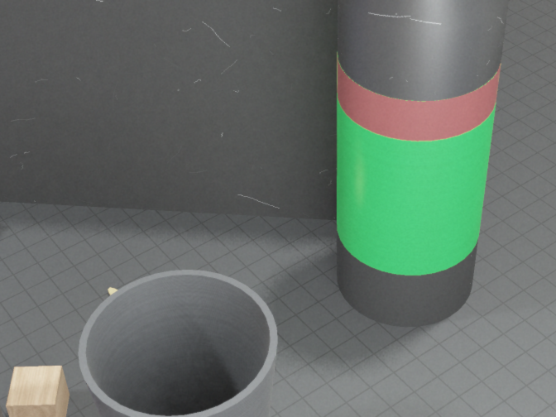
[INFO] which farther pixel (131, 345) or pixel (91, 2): pixel (91, 2)
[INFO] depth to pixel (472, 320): 56.6 cm
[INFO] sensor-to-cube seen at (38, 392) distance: 50.9 cm
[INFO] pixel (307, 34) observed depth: 54.3 cm
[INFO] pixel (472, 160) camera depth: 49.9 cm
